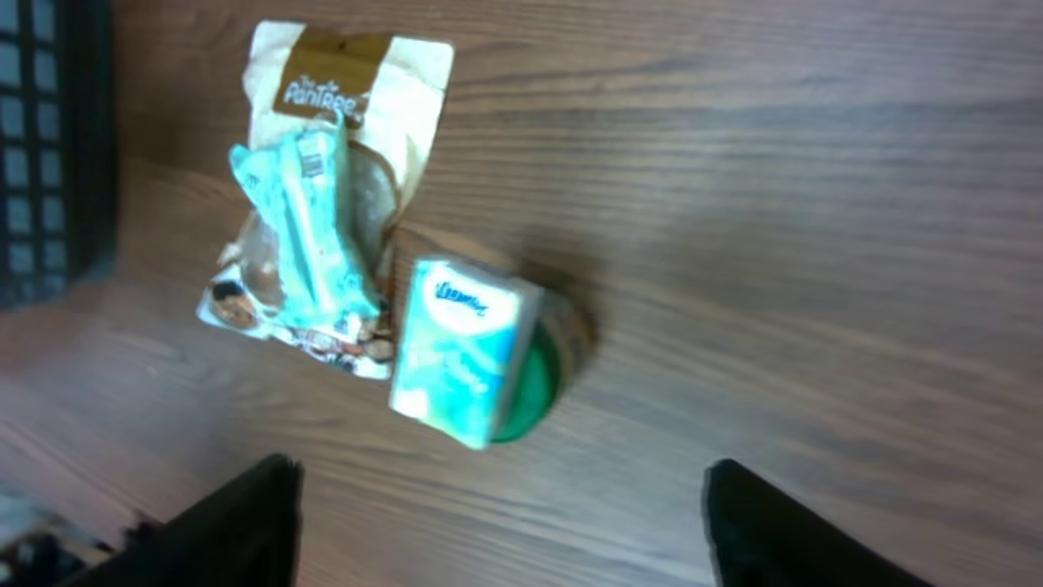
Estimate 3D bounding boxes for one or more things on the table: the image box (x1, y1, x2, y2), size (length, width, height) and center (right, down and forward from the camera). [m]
1. plastic snack bag: [197, 21, 453, 378], [0.221, 0.150, 0.064], [-0.142, -0.062, 0.346] m

